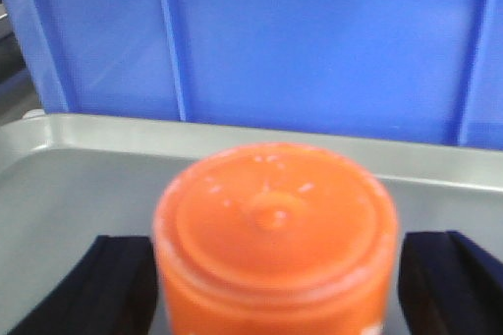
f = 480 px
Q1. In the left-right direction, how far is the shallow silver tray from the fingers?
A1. 99 mm left to line up with the shallow silver tray.

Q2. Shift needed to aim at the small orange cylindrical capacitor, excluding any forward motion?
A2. The move is 1 mm right and 21 mm up.

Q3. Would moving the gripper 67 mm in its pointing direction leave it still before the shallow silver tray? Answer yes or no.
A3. yes

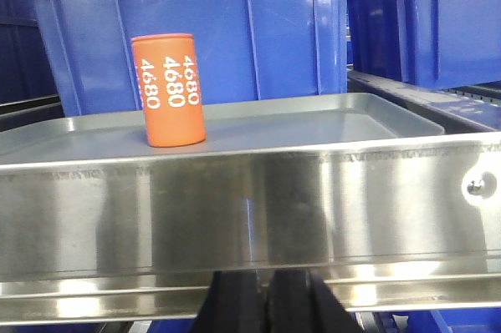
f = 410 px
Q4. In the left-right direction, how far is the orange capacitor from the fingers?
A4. 68 mm left to line up with the orange capacitor.

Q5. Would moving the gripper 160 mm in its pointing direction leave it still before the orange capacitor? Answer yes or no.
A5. yes

